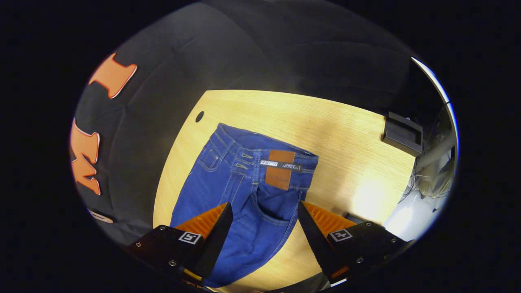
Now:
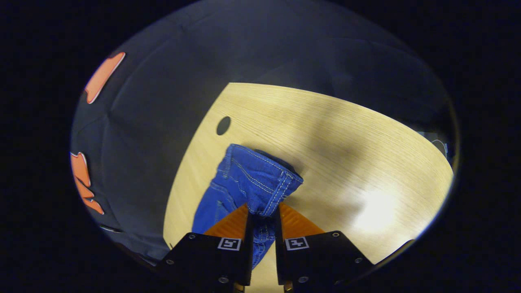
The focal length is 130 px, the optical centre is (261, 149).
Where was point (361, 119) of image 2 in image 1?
[263, 97]
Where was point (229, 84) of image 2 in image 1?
[206, 91]
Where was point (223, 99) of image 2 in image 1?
[202, 102]
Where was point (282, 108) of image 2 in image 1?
[230, 101]
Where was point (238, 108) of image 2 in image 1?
[210, 105]
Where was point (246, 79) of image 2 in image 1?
[219, 87]
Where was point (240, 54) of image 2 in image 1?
[214, 70]
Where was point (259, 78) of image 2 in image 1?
[227, 86]
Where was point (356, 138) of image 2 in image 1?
[258, 106]
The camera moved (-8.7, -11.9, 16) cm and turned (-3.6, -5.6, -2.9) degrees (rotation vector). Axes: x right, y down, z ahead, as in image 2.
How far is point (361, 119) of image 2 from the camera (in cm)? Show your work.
In image 1: (263, 97)
Lens distortion: too large to triangulate
Depth ≈ 12.7 cm
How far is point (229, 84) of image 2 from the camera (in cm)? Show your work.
In image 1: (206, 91)
Lens distortion: too large to triangulate
Depth ≈ 38.5 cm
